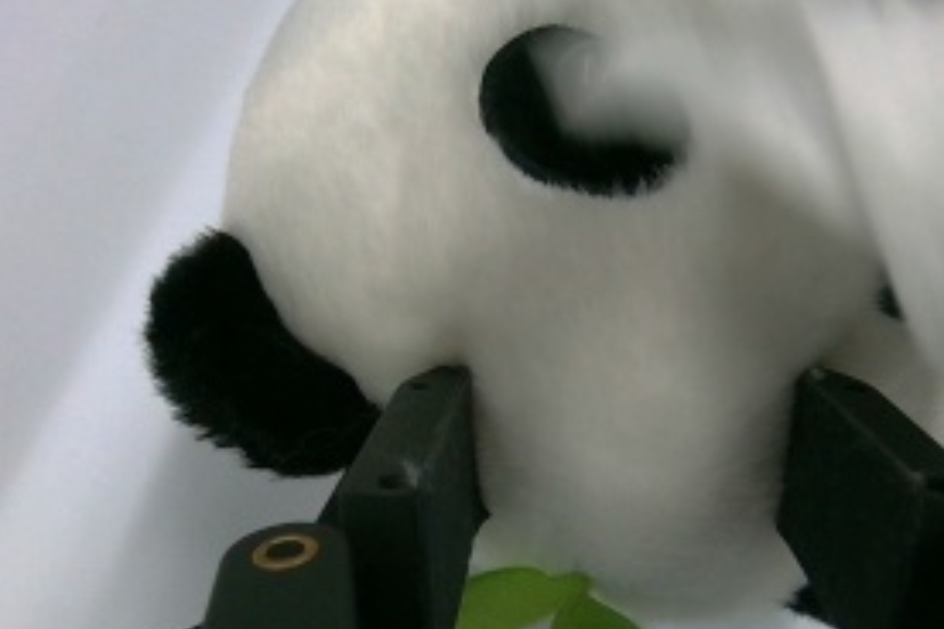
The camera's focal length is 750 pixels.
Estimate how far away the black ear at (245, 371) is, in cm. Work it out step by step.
Actual size ~ 1.5 cm
Edges: (185, 421), (288, 337)
Size in pixels = sqrt((288 - 185)**2 + (421 - 337)**2) = 133 px
Depth = focal length * actual size / size in pixels = 750 * 1.5 / 133 = 8.5 cm
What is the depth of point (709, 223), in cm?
8.2
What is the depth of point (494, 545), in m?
0.11
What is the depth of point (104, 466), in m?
0.16
